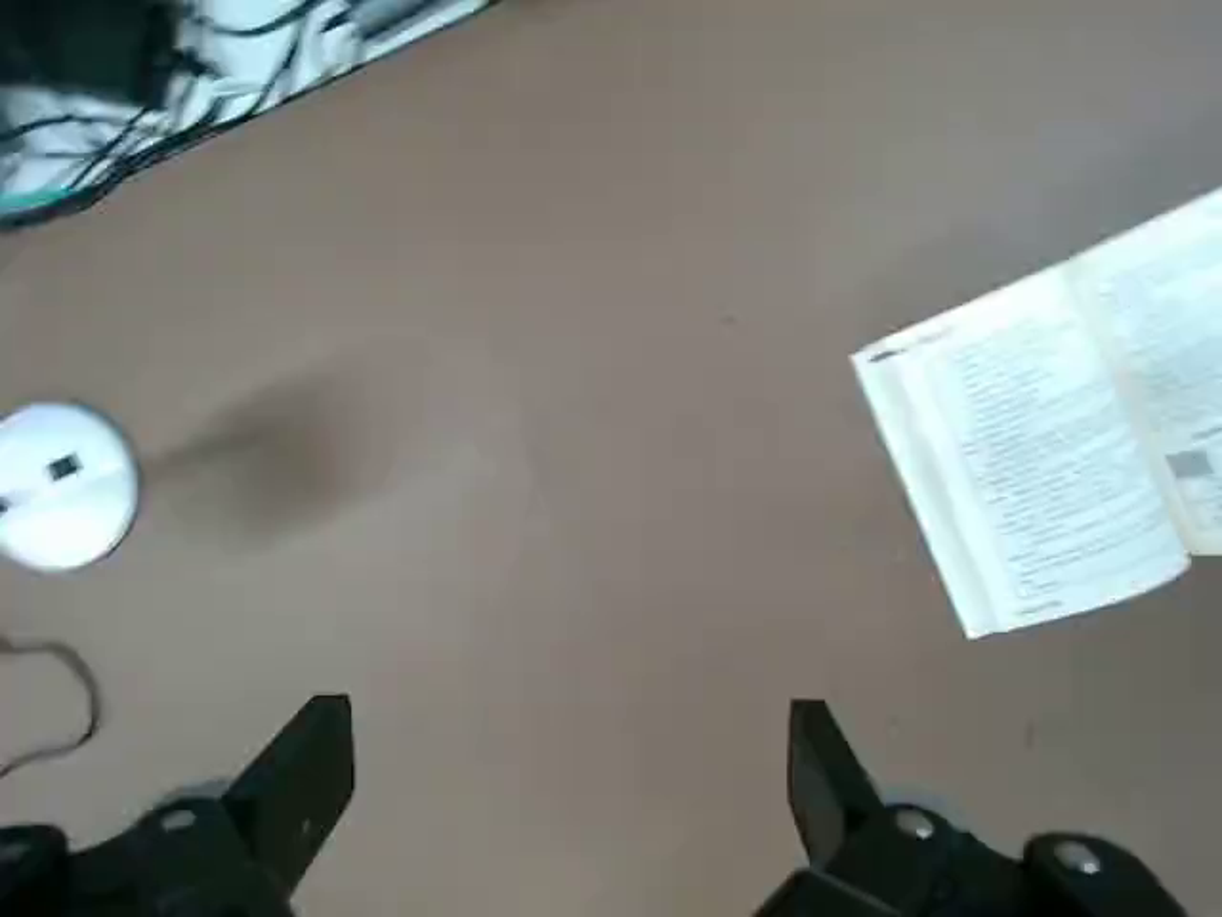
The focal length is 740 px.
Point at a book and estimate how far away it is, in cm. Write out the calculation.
Pixel: (1051, 411)
Endpoints: (1035, 276), (1165, 584)
Span in pixels = sqrt((1165 - 1035)^2 + (584 - 276)^2) = 334 px
Actual span ≈ 24.6 cm
Depth = focal length * actual span / span in pixels = 740 * 24.6 / 334 = 54.5 cm
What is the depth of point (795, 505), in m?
0.58
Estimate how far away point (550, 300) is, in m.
0.59
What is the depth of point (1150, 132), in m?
0.54
